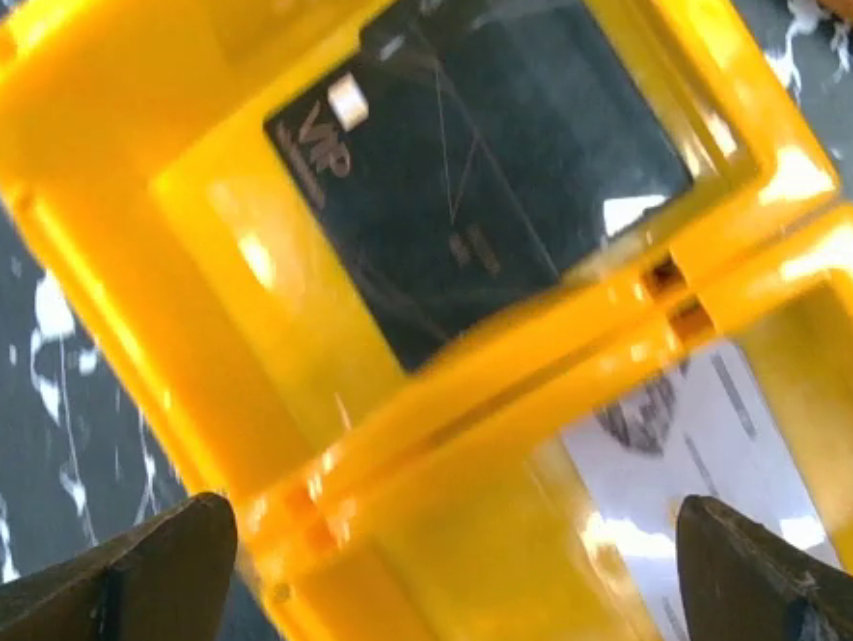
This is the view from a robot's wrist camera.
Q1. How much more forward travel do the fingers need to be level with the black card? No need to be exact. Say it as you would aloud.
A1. twelve centimetres

